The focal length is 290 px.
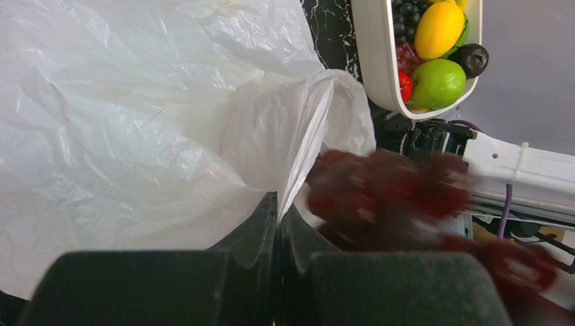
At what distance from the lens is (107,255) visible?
33mm

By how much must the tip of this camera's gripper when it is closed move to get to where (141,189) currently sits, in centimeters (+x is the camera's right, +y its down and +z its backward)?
(-10.8, 0.1, -7.9)

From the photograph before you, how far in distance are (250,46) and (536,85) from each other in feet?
1.89

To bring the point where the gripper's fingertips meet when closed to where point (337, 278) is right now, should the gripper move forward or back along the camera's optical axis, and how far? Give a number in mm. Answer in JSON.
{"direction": "back", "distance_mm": 118}

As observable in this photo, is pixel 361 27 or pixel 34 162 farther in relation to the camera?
pixel 361 27

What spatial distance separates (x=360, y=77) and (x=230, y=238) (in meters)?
0.45

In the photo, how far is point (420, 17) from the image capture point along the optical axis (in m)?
0.47

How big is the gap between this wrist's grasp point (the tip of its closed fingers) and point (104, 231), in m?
0.17

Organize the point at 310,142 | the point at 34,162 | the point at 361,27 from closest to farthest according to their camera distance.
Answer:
the point at 310,142, the point at 34,162, the point at 361,27

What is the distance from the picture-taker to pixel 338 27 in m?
0.44

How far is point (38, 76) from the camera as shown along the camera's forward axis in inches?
8.40

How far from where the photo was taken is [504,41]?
0.55 m

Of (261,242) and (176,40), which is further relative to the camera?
(176,40)

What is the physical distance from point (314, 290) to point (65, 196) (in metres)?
0.26

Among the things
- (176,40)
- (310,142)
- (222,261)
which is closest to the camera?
(222,261)

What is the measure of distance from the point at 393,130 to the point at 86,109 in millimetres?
435

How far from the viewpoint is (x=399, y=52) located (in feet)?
1.57

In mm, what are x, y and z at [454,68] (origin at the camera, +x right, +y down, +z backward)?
(265, -148, -445)

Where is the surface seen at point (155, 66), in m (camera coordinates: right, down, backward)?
(-0.107, -0.083, -0.245)

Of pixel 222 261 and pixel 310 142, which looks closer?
pixel 222 261

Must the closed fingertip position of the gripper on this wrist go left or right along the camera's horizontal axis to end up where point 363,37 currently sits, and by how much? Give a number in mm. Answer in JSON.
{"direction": "right", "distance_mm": 126}

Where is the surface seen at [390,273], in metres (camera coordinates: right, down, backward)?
(0.012, 0.012, -0.032)

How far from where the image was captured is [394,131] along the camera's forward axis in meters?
0.49

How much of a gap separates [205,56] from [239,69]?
0.108 feet

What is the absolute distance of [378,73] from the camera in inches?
17.38

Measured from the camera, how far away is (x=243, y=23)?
0.906ft

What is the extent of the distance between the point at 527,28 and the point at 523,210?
37.4 centimetres
